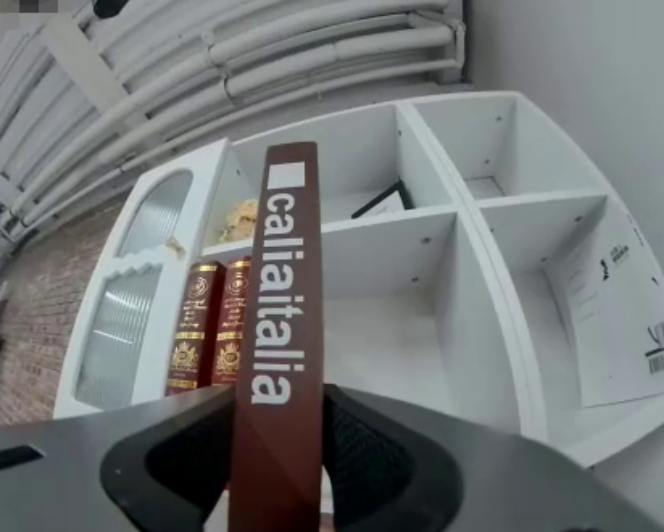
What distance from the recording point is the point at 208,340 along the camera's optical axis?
26.3 cm

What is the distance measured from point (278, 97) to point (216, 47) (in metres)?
0.349

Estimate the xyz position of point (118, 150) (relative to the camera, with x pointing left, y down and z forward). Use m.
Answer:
(1.189, -0.679, 0.987)

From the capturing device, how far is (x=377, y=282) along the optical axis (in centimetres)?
46.7

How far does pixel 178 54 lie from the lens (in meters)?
0.951

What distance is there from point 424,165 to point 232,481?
46.1cm

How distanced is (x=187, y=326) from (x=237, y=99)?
114.6cm

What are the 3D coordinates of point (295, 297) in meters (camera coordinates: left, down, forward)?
(0.016, 0.014, 0.104)

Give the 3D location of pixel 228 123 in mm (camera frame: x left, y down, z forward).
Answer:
(497, -723, 1042)

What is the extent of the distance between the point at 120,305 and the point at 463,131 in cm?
80.4

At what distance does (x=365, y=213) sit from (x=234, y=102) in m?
0.931

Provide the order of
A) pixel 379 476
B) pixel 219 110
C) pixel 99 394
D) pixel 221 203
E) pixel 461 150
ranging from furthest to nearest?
1. pixel 219 110
2. pixel 461 150
3. pixel 221 203
4. pixel 99 394
5. pixel 379 476

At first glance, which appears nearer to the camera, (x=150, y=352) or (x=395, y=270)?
(x=150, y=352)

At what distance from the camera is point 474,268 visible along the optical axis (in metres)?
0.285

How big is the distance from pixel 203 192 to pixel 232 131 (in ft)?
3.169

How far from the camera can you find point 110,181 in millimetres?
1203

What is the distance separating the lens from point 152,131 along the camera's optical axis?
95.4 centimetres

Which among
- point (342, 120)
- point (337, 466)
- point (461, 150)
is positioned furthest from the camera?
point (461, 150)

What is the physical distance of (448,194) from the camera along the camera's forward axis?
0.326m

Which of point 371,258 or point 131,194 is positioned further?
point 131,194

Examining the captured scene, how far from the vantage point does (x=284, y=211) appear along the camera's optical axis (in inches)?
4.65

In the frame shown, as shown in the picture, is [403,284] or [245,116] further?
[245,116]

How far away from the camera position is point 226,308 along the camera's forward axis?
274mm
